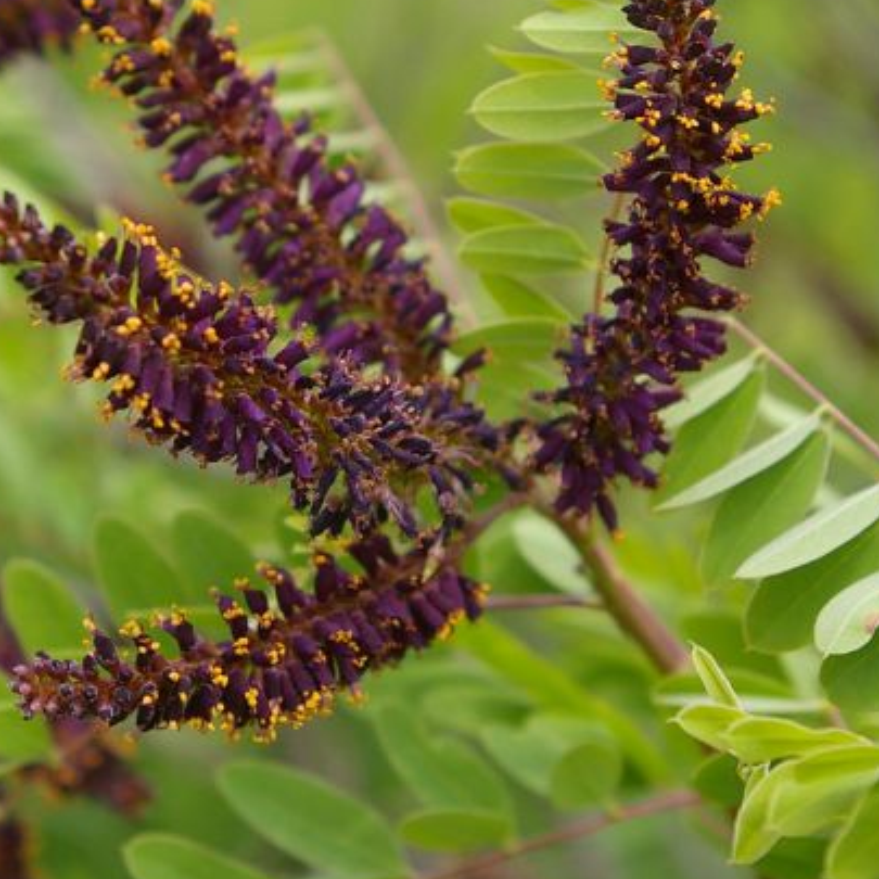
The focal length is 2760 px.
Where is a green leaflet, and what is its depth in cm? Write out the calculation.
Pixel: (315, 823)
Edge pixels: (222, 769), (404, 877)
Size in pixels = √((404 - 222)² + (877 - 769)²) = 212 px
Actual size ≈ 3.5 cm
Distance = focal length × actual size / size in pixels = 2760 × 3.5 / 212 = 45.6 cm
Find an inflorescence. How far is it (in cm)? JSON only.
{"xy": [658, 239], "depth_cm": 37.6}
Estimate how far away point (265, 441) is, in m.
0.364
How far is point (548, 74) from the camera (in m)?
0.411
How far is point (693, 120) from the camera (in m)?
0.368
